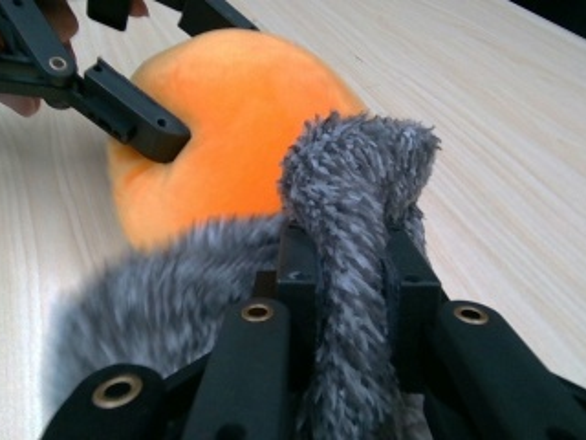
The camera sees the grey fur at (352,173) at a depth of 8.8 centimeters.
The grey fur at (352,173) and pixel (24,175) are 24.7 centimeters apart.
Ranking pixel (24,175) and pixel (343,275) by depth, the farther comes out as pixel (24,175).
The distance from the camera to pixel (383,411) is 7.0 centimeters.
